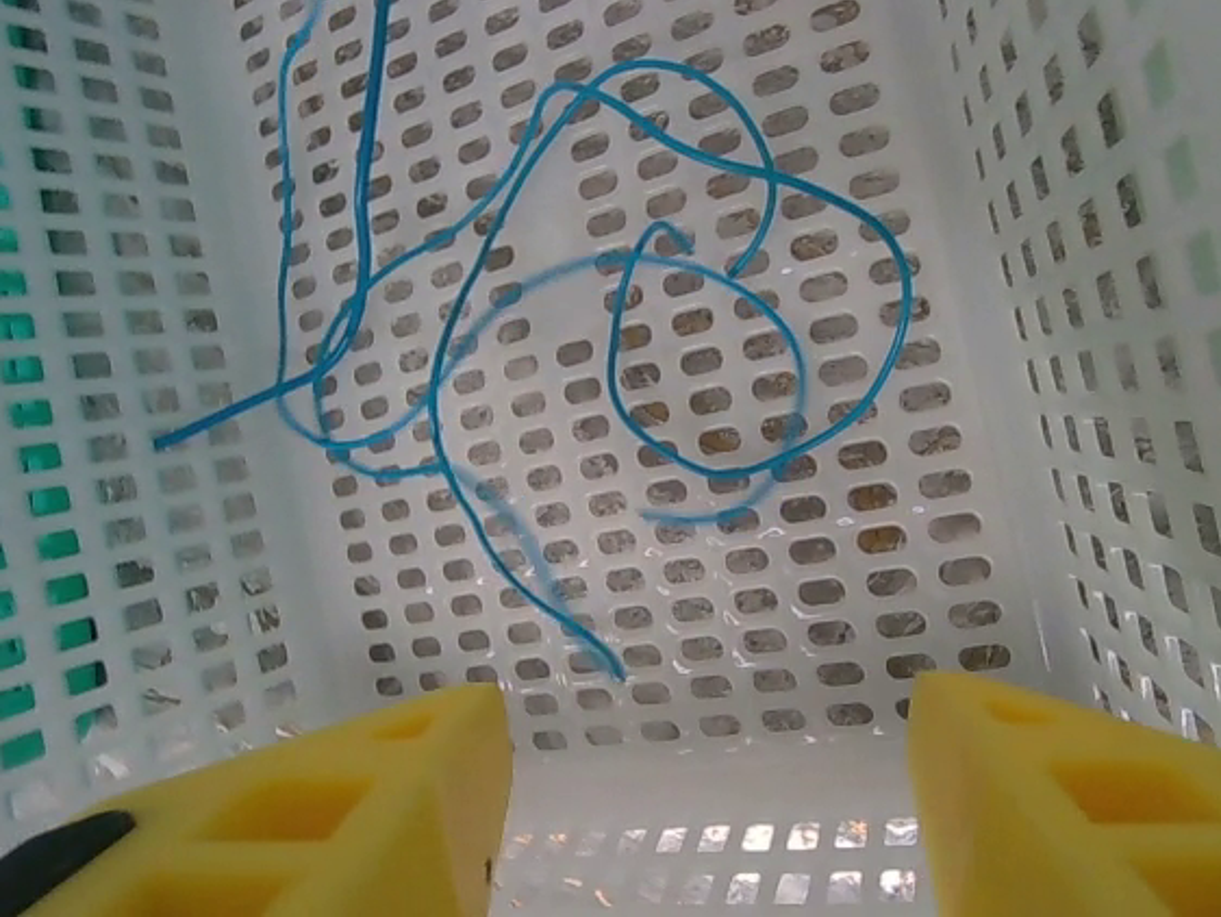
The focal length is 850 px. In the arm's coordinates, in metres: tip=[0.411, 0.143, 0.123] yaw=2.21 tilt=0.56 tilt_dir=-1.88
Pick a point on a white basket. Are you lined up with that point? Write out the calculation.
White basket: at (1102, 90)
Going straight down, the gripper lands at: (859, 556)
Gap right in the image ≈ 0.043 m
Gap up in the image ≈ 0.073 m
Image right, in the arm's axes = (cos(yaw), sin(yaw)) = (cos(2.21), sin(2.21)) = (-0.597, 0.803)
Image up, in the arm's axes = (-sin(yaw), cos(yaw)) = (-0.803, -0.597)
Move = gap right * image right + gap up * image up = 0.043 * (-0.597, 0.803) + 0.073 * (-0.803, -0.597) = (-0.084, -0.009) m
New position = tip + move = (0.411, 0.143) + (-0.084, -0.009) = (0.327, 0.134) m
Distance to move = sqrt((-0.084)^2 + (-0.009)^2) = 0.084 m
Lined up (within 0.02 m)? 0.084 >= 0.02, so no
